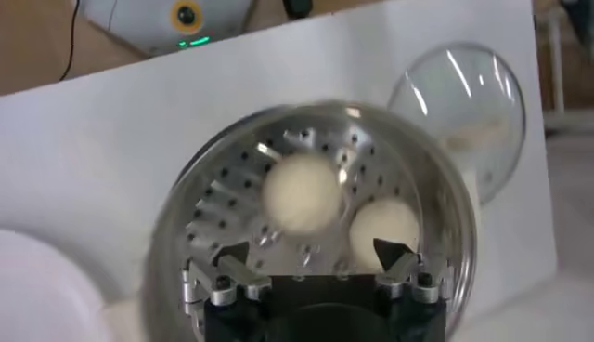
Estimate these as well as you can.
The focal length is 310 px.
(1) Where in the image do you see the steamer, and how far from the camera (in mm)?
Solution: (316, 200), 274 millimeters
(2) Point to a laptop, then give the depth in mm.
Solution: no laptop visible
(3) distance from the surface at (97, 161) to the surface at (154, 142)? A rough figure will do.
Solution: 73 millimeters
